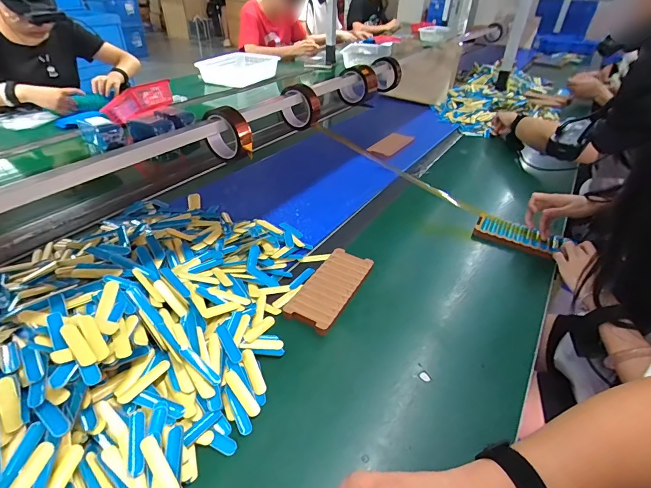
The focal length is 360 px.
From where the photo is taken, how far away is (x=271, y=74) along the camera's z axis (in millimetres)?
1893

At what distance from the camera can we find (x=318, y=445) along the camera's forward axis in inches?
15.92

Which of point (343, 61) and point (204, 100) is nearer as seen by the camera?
point (204, 100)

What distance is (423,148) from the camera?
110.5cm

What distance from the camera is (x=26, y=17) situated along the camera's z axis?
1165 mm

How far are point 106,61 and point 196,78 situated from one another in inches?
14.45

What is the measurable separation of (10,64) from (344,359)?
166.2cm

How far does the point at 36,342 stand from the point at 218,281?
0.226 m

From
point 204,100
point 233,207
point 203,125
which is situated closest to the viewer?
point 203,125

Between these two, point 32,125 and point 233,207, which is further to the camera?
point 32,125

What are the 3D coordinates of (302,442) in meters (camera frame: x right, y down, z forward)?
(-0.025, 0.222, 0.405)

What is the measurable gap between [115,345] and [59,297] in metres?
0.108

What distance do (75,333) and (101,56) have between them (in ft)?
5.273

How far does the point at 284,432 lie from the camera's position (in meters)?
0.411

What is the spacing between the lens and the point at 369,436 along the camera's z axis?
16.22 inches

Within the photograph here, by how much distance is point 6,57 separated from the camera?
1314mm

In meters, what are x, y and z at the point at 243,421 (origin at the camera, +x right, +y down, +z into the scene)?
(-0.093, 0.201, 0.411)

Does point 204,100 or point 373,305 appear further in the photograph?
point 204,100

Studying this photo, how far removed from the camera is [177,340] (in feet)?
1.487

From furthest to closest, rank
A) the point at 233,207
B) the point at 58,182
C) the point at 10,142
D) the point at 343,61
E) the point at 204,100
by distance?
the point at 343,61
the point at 204,100
the point at 10,142
the point at 233,207
the point at 58,182

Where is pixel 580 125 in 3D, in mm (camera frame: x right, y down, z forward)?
(404, -188, 575)

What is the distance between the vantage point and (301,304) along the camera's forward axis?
548mm

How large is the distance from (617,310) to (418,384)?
0.348 meters
